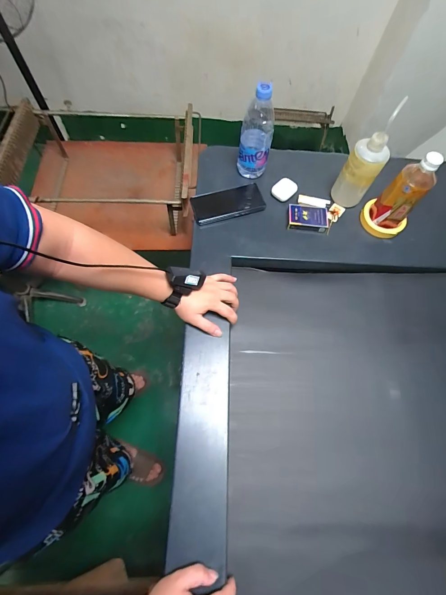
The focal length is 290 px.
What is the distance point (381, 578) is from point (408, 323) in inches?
17.29

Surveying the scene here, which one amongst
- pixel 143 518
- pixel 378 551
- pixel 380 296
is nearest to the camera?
pixel 378 551

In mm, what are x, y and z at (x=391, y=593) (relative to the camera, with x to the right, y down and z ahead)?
(258, 453, 450)

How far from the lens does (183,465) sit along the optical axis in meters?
0.483

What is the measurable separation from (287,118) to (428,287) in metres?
1.198

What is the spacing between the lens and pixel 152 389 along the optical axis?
1.335 metres

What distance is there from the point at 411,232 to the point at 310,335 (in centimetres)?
36.0

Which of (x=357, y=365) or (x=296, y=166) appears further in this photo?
(x=296, y=166)

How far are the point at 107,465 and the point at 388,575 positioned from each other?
0.561m

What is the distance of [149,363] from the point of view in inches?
54.35

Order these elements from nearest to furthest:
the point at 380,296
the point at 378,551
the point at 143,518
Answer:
the point at 378,551 < the point at 380,296 < the point at 143,518

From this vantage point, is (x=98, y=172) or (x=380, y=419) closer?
(x=380, y=419)

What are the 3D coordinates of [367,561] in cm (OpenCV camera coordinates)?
(23.0, 41.9, 46.7)

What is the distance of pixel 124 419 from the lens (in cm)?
126.9

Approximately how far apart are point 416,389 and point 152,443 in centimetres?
104.5

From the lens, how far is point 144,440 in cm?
123.9

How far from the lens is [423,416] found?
0.538 metres

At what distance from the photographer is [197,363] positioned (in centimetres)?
54.4

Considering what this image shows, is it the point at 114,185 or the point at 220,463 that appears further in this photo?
the point at 114,185

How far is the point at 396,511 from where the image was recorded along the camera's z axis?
1.612 feet

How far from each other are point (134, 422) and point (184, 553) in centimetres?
92.0

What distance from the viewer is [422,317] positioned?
620 mm

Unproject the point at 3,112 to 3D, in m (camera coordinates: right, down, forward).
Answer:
(-1.202, -1.014, 1.607)
